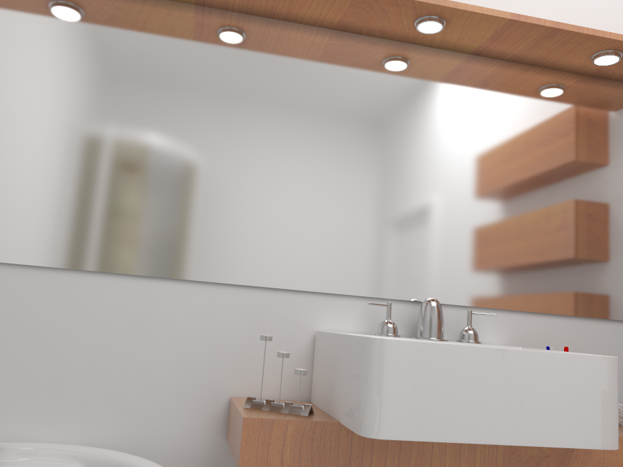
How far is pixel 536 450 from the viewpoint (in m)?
1.58

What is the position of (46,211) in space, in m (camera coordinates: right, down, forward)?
(-0.77, -0.06, 1.72)

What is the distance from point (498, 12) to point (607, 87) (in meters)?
0.66

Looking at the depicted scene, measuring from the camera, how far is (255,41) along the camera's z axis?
1931 mm

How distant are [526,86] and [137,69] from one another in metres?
1.35

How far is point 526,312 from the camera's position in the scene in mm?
2027

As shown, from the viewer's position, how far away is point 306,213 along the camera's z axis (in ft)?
6.21

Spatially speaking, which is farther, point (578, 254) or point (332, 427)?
point (578, 254)

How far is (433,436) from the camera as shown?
1331 millimetres

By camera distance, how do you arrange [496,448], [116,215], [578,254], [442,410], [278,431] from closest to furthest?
[442,410] → [278,431] → [496,448] → [116,215] → [578,254]

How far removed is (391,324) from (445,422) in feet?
1.65

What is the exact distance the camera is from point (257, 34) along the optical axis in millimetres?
1936

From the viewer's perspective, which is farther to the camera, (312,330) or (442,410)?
(312,330)

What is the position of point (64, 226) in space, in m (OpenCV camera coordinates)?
(-0.72, -0.02, 1.73)

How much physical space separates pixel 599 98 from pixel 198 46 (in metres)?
1.46

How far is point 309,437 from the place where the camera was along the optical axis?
4.78 feet

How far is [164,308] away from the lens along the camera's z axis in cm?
177

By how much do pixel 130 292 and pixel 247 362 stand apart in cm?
41

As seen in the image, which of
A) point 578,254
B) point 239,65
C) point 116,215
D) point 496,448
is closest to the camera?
point 496,448

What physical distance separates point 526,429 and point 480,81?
1222 mm

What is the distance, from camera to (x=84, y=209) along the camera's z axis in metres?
1.74

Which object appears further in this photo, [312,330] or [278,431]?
[312,330]

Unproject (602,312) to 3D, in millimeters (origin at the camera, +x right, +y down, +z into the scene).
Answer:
(1009, 275, 2080)
